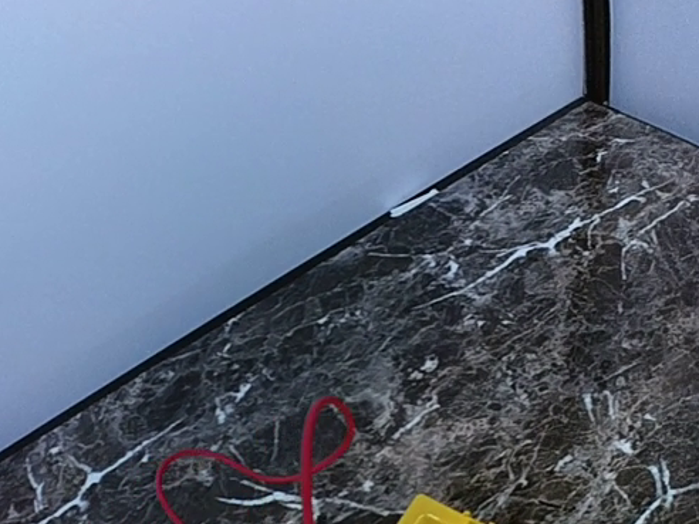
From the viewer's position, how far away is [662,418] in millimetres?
291

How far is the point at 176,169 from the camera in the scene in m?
0.403

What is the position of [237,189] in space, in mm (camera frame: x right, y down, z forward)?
(-104, -68, 445)

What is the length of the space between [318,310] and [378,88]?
229 mm

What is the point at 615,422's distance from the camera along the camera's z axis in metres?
0.301

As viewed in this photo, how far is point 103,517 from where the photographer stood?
1.081 feet

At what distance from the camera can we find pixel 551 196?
487 mm

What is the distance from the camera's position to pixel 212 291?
1.581ft

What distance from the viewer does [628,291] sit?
0.377 metres

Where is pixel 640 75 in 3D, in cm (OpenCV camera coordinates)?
(42.3, -26.9, 58.7)

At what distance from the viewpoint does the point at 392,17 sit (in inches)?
17.45

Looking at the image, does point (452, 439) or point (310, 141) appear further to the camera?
point (310, 141)

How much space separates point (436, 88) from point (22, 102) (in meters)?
0.411

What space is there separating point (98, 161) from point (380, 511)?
13.64 inches

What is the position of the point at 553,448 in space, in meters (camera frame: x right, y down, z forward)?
(0.143, 0.126, 0.301)

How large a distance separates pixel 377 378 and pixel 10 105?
0.363m

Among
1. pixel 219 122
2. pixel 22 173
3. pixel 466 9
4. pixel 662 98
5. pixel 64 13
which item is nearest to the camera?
pixel 64 13

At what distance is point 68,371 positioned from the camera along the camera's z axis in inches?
16.86

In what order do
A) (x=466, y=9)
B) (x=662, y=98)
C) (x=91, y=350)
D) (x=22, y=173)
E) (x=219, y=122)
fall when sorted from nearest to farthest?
(x=22, y=173) → (x=219, y=122) → (x=91, y=350) → (x=466, y=9) → (x=662, y=98)

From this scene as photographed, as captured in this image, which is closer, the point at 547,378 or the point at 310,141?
the point at 547,378

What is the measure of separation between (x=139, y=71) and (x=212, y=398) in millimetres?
283

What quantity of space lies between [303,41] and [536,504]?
1.351ft

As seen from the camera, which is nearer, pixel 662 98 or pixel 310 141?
pixel 310 141
